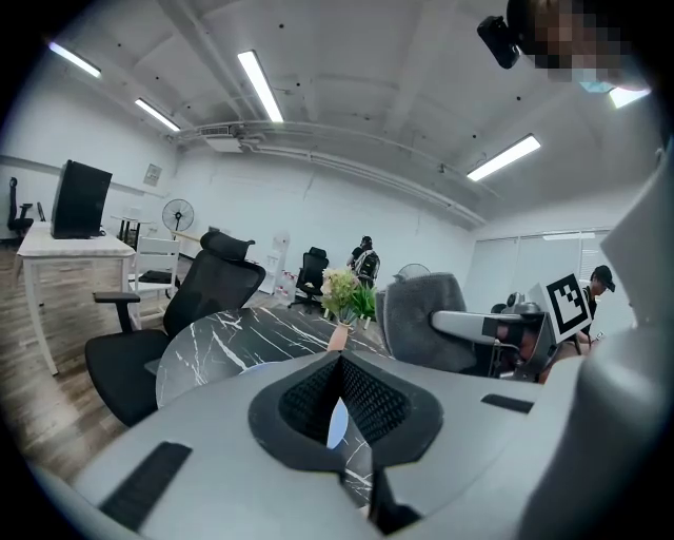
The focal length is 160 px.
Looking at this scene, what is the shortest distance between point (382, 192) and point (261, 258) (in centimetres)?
294.1

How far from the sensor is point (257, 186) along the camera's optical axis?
3097mm

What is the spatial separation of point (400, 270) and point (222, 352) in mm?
3222

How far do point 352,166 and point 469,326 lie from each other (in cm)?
326.3

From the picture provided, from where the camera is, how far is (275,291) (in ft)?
9.909

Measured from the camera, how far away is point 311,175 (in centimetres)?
313.4

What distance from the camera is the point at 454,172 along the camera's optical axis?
7.695ft

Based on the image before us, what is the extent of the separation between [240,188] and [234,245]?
329.4 cm

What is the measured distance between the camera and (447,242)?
3.091 metres

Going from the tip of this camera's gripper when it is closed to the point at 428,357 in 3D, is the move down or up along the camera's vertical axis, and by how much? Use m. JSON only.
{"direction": "down", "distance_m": 0.050}

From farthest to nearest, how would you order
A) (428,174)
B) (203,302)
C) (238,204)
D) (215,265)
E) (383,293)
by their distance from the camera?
(238,204)
(428,174)
(215,265)
(203,302)
(383,293)

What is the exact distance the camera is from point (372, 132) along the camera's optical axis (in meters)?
2.516

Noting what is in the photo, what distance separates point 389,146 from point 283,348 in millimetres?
3578

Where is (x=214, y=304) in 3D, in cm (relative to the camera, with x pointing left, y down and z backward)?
(63.3, 16.7, -70.5)

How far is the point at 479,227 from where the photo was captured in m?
2.842

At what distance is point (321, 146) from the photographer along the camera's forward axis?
8.976 ft

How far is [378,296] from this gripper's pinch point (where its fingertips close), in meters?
0.131

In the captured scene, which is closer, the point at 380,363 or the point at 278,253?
the point at 380,363

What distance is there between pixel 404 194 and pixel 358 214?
3.814ft

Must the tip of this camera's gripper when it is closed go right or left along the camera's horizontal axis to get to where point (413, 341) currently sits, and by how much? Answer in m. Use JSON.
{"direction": "right", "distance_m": 0.087}

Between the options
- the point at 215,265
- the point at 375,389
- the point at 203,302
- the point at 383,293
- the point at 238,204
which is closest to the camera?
the point at 375,389

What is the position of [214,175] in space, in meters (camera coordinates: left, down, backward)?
(3.011, -2.406, -3.019)

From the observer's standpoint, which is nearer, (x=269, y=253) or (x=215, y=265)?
(x=215, y=265)

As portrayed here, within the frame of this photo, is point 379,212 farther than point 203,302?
Yes

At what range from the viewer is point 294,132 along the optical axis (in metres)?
2.445

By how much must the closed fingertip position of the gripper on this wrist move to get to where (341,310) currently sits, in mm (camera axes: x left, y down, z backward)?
(-14, 81, -436)

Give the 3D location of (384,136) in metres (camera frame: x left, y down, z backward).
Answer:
(-0.990, -2.725, -2.541)
